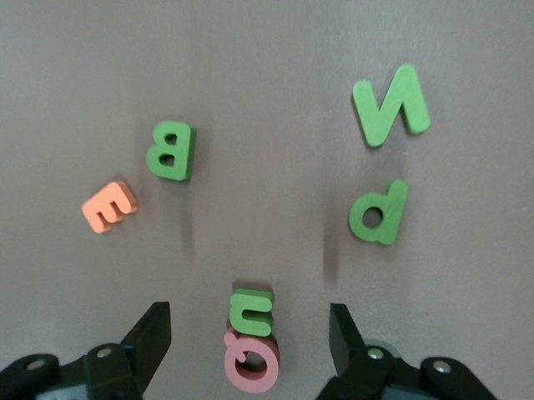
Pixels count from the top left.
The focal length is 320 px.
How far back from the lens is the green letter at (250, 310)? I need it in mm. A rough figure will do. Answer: approx. 188 millimetres
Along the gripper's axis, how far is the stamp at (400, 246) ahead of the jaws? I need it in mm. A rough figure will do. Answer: not in the image
